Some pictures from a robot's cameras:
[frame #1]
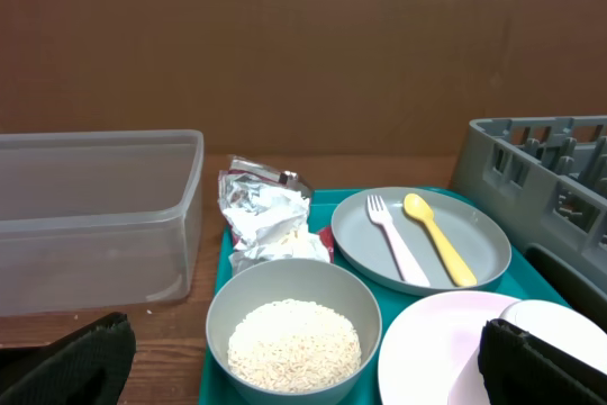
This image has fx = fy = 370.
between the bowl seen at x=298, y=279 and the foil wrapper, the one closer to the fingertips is the bowl.
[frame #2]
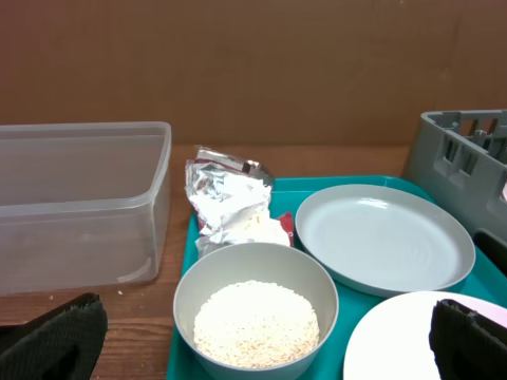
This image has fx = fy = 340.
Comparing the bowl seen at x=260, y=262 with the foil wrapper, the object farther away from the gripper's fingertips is the foil wrapper.
